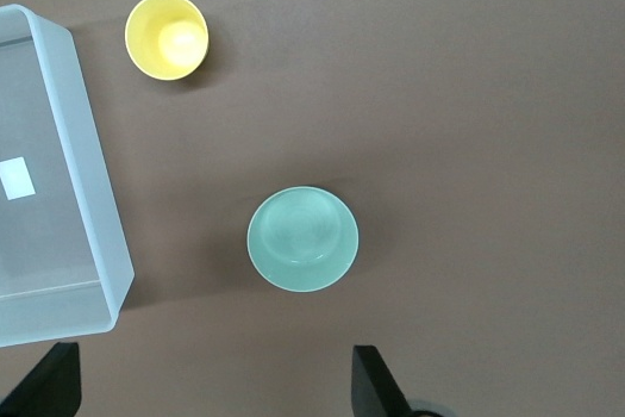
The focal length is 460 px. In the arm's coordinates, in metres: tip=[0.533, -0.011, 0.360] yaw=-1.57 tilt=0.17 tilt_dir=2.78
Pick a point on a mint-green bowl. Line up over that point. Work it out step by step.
Mint-green bowl: pixel (302, 238)
Spot straight below the gripper: (257, 153)
Gap right in the picture ≈ 0.051 m
Gap up in the picture ≈ -0.102 m
Picture right, in the arm's axes = (cos(yaw), sin(yaw)) = (cos(-1.57), sin(-1.57)) = (0.001, -1.000)
Picture up, in the arm's axes = (-sin(yaw), cos(yaw)) = (1.000, 0.001)
Move = gap right · picture right + gap up · picture up = 0.051 · (0.001, -1.000) + (-0.102) · (1.000, 0.001) = (-0.102, -0.051) m
Target = tip + move = (0.533, -0.011) + (-0.102, -0.051) = (0.431, -0.062) m
Length of the move = √((-0.102)² + (-0.051)²) = 0.114 m
Lined up before the move (within 0.02 m)? 0.114 ≥ 0.02, so no
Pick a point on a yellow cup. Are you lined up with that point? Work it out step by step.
Yellow cup: pixel (168, 36)
Spot straight below the gripper: (257, 153)
Gap right in the picture ≈ -0.094 m
Gap up in the picture ≈ 0.129 m
Picture right, in the arm's axes = (cos(yaw), sin(yaw)) = (cos(-1.57), sin(-1.57)) = (0.001, -1.000)
Picture up, in the arm's axes = (-sin(yaw), cos(yaw)) = (1.000, 0.001)
Move = gap right · picture right + gap up · picture up = -0.094 · (0.001, -1.000) + 0.129 · (1.000, 0.001) = (0.129, 0.094) m
Target = tip + move = (0.533, -0.011) + (0.129, 0.094) = (0.662, 0.083) m
Length of the move = √(0.129² + 0.094²) = 0.160 m
Lined up (within 0.02 m)? 0.160 ≥ 0.02, so no
